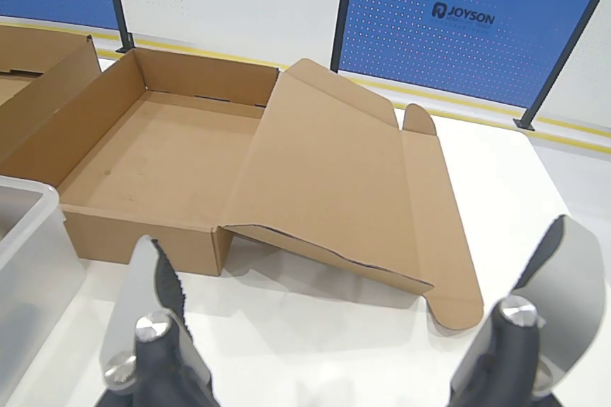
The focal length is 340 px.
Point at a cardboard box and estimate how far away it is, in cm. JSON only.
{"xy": [172, 148], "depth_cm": 42.7}
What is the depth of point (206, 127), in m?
0.469
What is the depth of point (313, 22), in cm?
215.5
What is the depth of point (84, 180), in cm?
36.9
